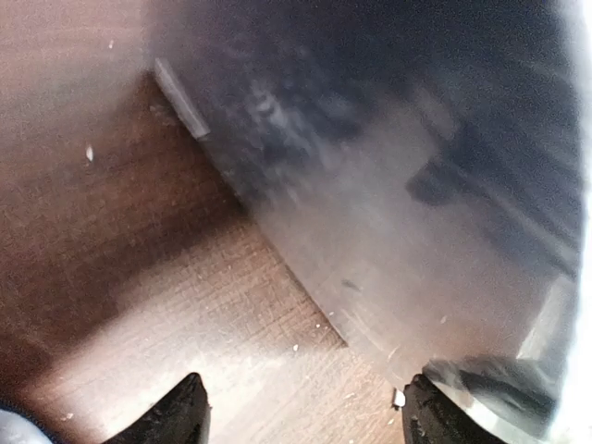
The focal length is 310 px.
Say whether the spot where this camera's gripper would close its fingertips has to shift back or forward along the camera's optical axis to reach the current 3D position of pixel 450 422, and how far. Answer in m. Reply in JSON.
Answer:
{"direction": "back", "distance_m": 0.031}

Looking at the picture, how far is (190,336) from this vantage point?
0.445 feet

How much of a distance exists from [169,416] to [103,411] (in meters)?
0.07

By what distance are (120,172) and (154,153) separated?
0.060 ft

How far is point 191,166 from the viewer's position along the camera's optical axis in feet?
0.45

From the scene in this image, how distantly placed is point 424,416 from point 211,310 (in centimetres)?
10.6

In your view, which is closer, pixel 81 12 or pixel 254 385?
pixel 81 12

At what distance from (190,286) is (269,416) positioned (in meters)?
0.10

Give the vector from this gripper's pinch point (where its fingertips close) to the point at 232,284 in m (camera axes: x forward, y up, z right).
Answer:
(0.060, 0.026, -0.037)

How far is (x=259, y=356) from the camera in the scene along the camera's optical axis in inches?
6.38

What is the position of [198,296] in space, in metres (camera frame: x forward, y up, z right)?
(0.140, -0.031, -0.050)

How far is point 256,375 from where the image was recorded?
16.0 centimetres

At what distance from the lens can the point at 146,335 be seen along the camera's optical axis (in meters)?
0.12

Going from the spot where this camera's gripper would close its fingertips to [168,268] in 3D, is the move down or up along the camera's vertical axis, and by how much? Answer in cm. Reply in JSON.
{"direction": "up", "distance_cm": 3.6}

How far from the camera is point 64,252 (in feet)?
0.32

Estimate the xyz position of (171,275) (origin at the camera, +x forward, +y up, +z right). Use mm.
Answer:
(131, -20, -59)

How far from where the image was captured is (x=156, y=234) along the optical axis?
0.13m

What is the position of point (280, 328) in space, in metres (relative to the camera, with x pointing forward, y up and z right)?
(0.173, -0.056, -0.013)

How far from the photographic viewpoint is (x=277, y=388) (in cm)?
17.0

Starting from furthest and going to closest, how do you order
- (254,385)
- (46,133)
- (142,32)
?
(254,385) > (142,32) > (46,133)

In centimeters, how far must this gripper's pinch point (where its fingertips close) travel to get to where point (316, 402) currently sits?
11.8

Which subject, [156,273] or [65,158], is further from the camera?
[156,273]

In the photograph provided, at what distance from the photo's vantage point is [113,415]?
0.11 meters

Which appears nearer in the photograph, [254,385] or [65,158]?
[65,158]

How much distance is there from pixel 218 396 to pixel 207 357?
0.02m

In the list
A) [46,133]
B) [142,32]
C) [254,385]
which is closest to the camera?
[46,133]

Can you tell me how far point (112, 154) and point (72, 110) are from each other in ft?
0.09
